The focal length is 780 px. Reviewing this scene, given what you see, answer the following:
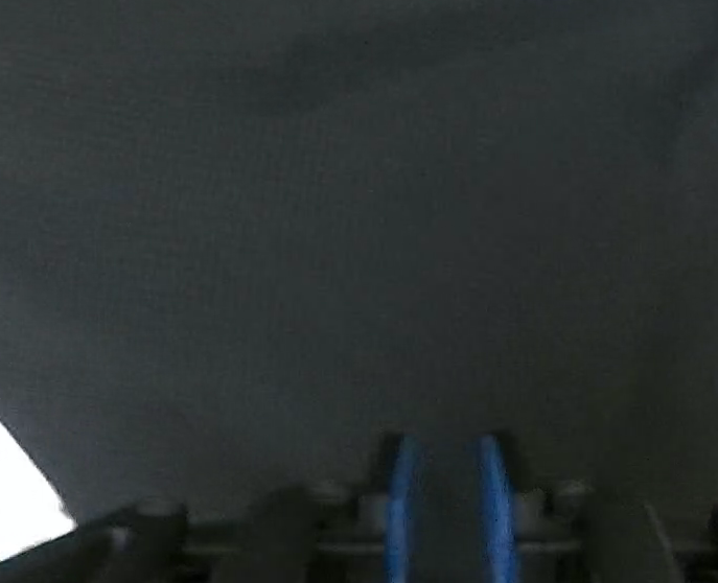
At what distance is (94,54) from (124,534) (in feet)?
0.593

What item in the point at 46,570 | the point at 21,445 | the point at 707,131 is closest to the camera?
the point at 46,570

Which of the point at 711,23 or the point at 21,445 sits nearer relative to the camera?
the point at 21,445

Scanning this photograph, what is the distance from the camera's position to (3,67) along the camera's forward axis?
0.221 meters

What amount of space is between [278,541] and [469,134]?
18.5 cm

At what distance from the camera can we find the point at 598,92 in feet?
0.853

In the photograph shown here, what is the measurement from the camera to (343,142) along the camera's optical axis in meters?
0.239

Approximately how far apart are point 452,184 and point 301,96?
0.056 metres

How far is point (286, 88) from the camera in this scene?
0.775 ft

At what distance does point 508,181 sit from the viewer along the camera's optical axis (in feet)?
0.816

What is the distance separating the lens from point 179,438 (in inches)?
8.67

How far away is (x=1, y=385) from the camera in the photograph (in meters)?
0.215

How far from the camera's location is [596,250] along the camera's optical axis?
9.96 inches

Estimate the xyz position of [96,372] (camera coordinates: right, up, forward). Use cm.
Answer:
(-7.8, -2.4, 21.8)

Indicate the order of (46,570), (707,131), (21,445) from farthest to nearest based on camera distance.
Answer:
(707,131) > (21,445) > (46,570)

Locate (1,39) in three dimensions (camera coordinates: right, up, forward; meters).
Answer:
(-0.119, 0.080, 0.222)

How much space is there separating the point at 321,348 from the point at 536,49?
0.128 meters

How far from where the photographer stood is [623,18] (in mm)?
263

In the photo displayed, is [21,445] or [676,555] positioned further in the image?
[21,445]

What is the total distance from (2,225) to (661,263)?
222mm

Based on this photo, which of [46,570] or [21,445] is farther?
[21,445]

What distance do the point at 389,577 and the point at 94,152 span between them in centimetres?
17.2

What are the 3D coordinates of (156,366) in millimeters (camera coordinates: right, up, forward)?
(-60, -22, 221)
